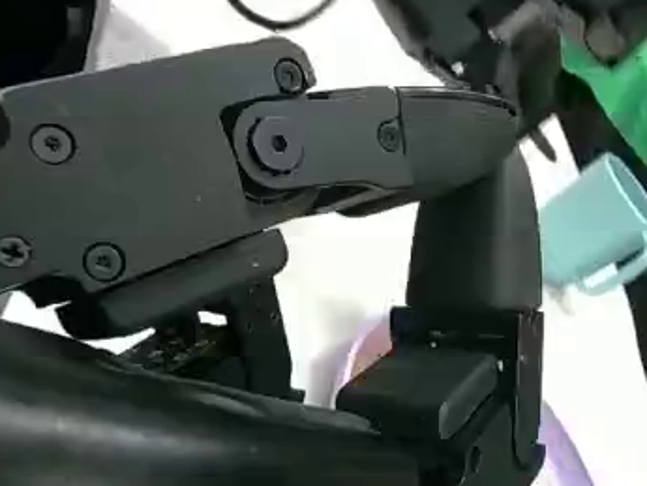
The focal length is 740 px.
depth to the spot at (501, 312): 0.103 metres
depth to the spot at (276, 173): 0.086 metres
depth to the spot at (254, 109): 0.087 metres
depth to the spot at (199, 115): 0.083 metres
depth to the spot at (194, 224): 0.081 metres
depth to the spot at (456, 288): 0.108 metres
